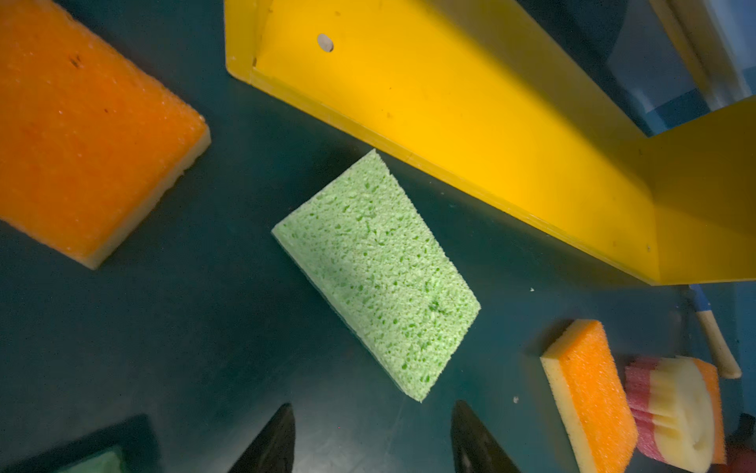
Operator: If the green sponge seen at (358,239) and the orange sponge seen at (103,138) swapped places, which one would move leftward in the picture, the orange sponge seen at (103,138) or the green sponge seen at (358,239)?
Robot: the green sponge
Operator: In the camera image, the orange sponge seen at (103,138) is present on which side of the green sponge seen at (358,239): right or left?
Robot: left
